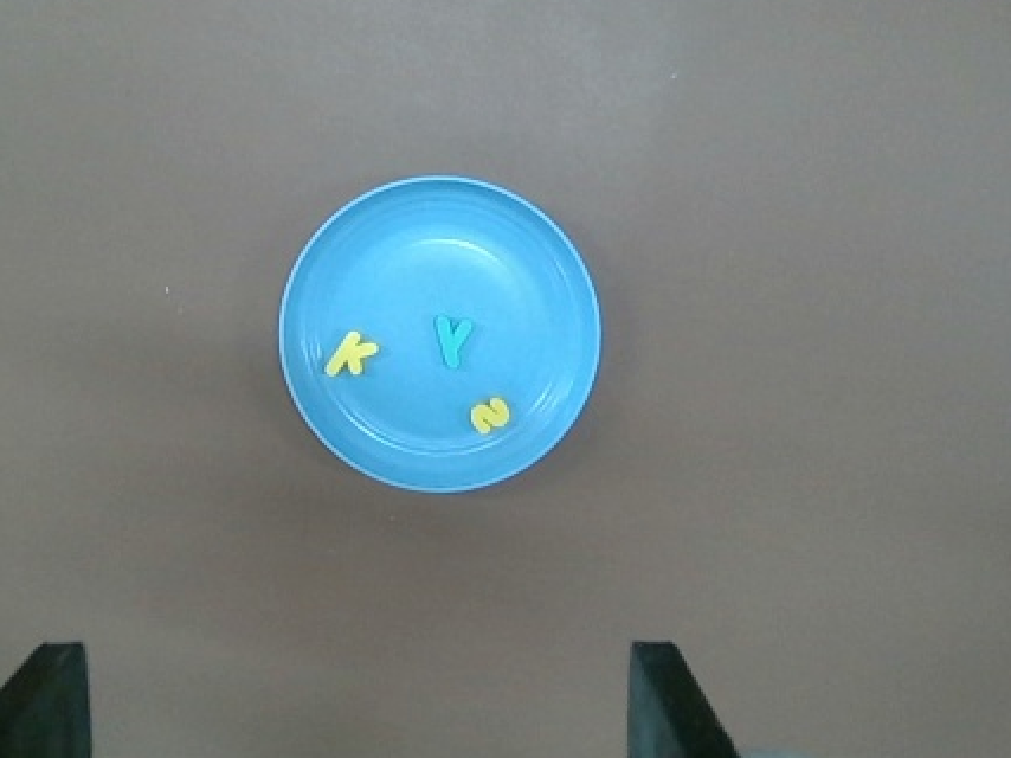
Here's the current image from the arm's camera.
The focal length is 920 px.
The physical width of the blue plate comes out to 0.198 metres.
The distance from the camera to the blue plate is 0.584 metres.
